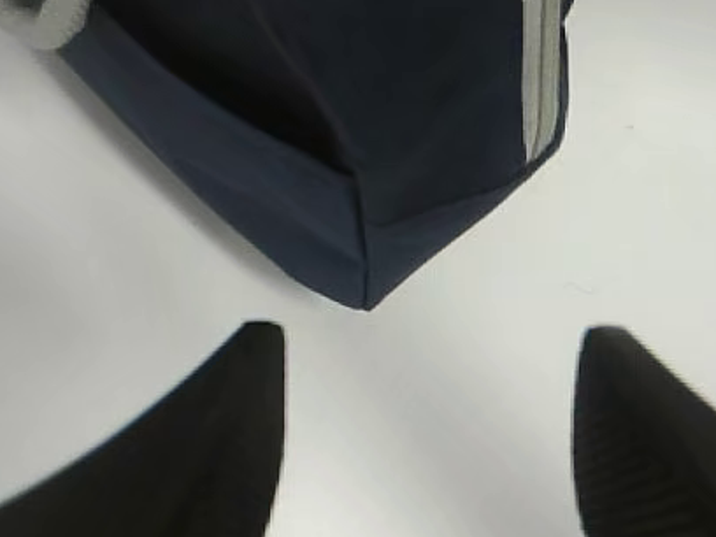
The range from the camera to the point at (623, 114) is 16.6 inches.
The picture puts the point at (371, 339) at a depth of 15.0 inches.
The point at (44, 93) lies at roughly 15.0 inches from the camera.
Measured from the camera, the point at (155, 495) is 3.0 inches away.
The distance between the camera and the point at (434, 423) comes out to 14.9 inches.
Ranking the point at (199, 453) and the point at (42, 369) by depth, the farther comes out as the point at (42, 369).
